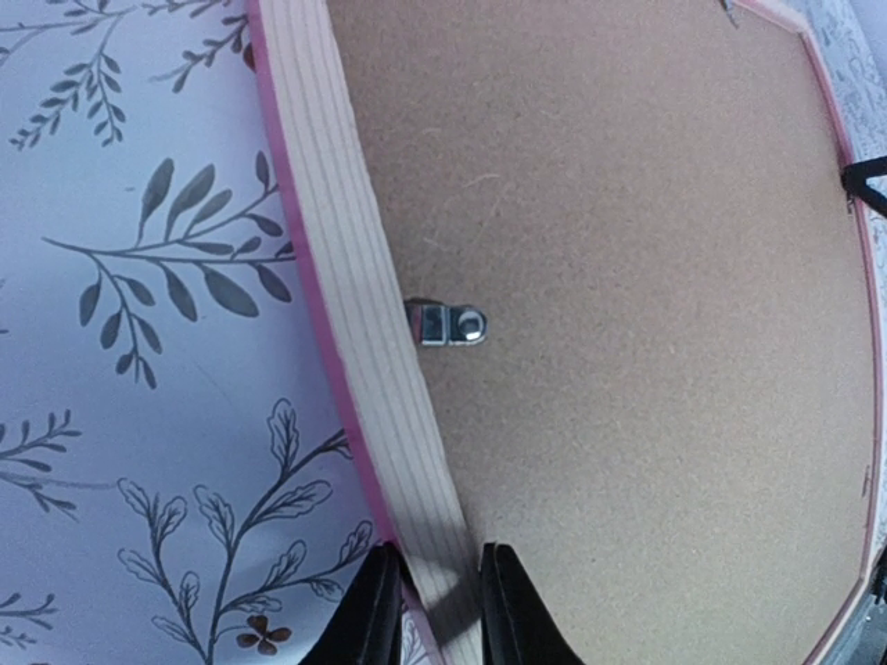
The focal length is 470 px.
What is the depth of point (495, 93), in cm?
11.0
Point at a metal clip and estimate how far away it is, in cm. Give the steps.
Location: (438, 324)
Opposite edges: (408, 322), (485, 322)
Apparent size = 485 - 408 = 77 px
True size ≈ 1.7 cm
Distance = focal length * true size / apparent size = 470 * 1.7 / 77 = 10.4 cm
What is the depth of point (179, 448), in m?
0.086
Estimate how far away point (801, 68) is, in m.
0.193
